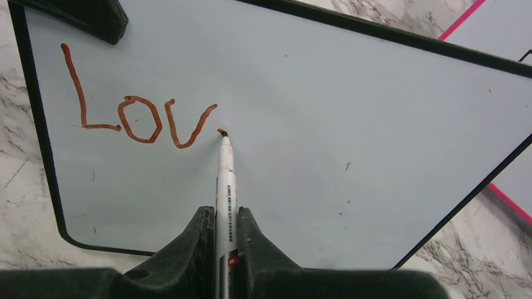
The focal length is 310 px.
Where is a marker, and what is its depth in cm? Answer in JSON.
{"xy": [225, 292], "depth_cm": 10.8}
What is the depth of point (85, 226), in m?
0.239
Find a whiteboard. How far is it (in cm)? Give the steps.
Location: (373, 125)
Opposite edges: (43, 113), (508, 154)
Size in pixels = sqrt((508 - 43)**2 + (154 - 113)**2) = 467 px
Actual size ~ 28.9 cm
Depth = focal length * actual size / size in pixels = 310 * 28.9 / 467 = 19.2 cm
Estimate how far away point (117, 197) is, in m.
0.219
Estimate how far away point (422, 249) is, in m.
0.351
